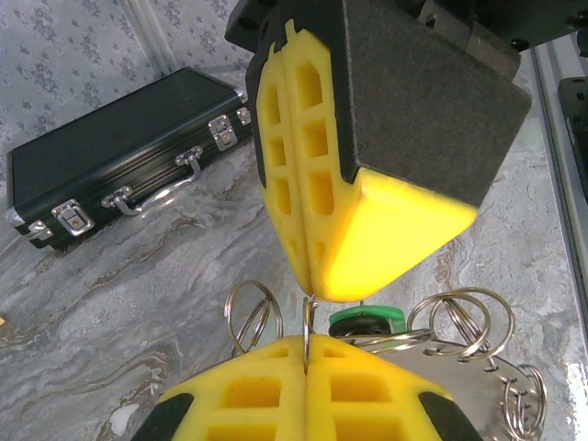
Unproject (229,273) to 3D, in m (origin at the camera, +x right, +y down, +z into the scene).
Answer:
(-0.064, 0.048, 0.332)

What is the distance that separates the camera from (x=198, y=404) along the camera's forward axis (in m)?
0.062

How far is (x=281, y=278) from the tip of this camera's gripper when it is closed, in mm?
221

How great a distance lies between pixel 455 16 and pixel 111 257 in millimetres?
395

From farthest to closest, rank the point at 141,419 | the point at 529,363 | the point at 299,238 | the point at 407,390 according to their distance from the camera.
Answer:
the point at 141,419
the point at 529,363
the point at 299,238
the point at 407,390

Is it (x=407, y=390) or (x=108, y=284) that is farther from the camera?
(x=108, y=284)

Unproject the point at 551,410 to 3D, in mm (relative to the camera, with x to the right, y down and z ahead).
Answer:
(143, 107, 202)

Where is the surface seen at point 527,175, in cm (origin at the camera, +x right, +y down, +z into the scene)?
(21.3, -4.3, 33.1)

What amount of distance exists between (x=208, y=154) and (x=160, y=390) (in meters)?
0.279

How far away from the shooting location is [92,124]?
0.488 m

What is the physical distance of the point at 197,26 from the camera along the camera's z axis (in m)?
0.748

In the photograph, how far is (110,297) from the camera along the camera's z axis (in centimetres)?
34.4

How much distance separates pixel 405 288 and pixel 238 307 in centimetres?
13.7

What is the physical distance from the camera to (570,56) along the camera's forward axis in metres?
0.453

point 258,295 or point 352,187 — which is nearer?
point 352,187

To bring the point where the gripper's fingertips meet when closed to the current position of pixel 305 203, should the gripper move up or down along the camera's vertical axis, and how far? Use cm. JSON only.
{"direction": "up", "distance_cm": 3.9}

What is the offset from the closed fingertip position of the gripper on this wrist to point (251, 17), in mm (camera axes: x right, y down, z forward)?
(-16, -98, 17)

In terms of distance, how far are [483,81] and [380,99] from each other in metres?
0.029

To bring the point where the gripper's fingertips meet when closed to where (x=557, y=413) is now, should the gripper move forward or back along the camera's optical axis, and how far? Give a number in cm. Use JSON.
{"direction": "forward", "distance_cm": 10.8}

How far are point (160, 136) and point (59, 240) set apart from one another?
0.526 ft

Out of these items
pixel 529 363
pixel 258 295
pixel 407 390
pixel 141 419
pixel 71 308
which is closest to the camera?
pixel 407 390

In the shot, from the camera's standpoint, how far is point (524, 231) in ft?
0.946

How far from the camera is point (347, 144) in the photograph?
68 mm

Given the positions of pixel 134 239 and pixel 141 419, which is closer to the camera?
pixel 141 419

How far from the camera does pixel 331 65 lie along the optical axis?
6.9 centimetres

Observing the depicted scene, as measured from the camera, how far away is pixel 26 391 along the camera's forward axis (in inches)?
11.47

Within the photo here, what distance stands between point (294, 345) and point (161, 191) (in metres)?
0.395
